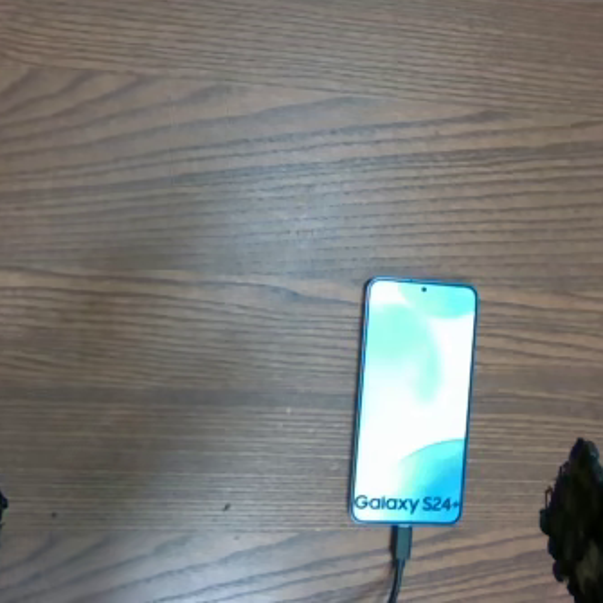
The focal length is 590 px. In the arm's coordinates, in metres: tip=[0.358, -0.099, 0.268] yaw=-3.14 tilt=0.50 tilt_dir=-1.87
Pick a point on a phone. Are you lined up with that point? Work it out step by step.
Phone: pixel (420, 314)
Spot straight below the gripper: (209, 342)
Error right in the picture ~ 0.134 m
Error up in the picture ~ 0.020 m
Picture right, in the arm's axes = (cos(yaw), sin(yaw)) = (cos(-3.14), sin(-3.14)) = (-1.000, -0.002)
Picture up, in the arm's axes = (-sin(yaw), cos(yaw)) = (0.002, -1.000)
Move = error right * picture right + error up * picture up = 0.134 * (-1.000, -0.002) + 0.020 * (0.002, -1.000) = (-0.134, -0.020) m
New position = tip + move = (0.358, -0.099) + (-0.134, -0.020) = (0.224, -0.119) m
Distance to move = sqrt((-0.134)**2 + (-0.020)**2) = 0.135 m
Lined up (within 0.02 m)? 0.135 >= 0.02, so no
